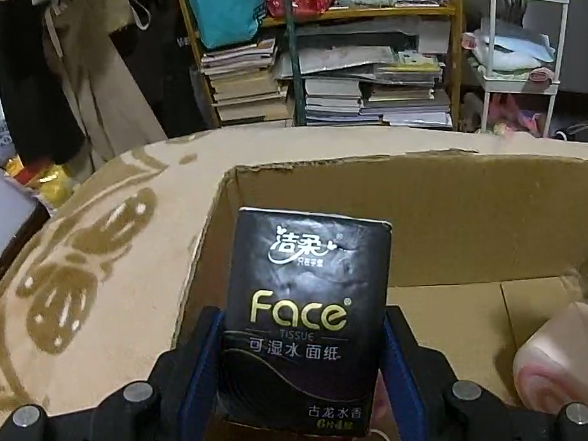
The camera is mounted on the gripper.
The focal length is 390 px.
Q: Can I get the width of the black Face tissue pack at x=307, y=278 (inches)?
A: The physical width of the black Face tissue pack at x=307, y=278 comes out to 1.7 inches.
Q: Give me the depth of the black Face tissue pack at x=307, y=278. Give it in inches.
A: Relative to the camera, the black Face tissue pack at x=307, y=278 sits at a depth of 4.2 inches.
